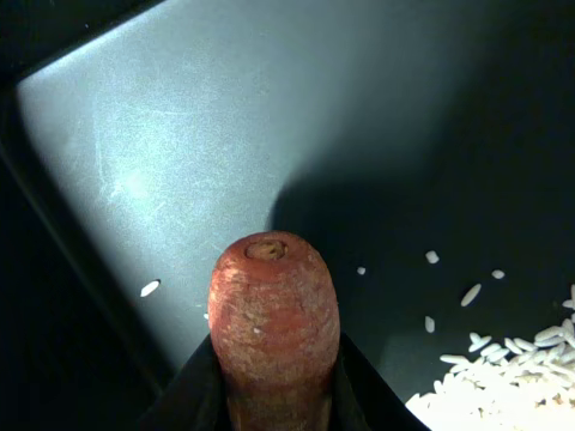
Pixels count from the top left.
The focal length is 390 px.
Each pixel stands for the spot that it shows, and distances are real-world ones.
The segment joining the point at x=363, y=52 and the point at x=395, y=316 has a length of 6.6 centimetres.
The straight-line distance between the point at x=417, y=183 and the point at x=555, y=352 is 6.0 centimetres.
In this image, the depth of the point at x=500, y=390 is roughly 11.0 centimetres.
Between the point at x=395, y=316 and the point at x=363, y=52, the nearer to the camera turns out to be the point at x=363, y=52.
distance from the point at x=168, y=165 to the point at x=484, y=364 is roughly 9.9 centimetres
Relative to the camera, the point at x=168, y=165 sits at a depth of 9.4 centimetres.
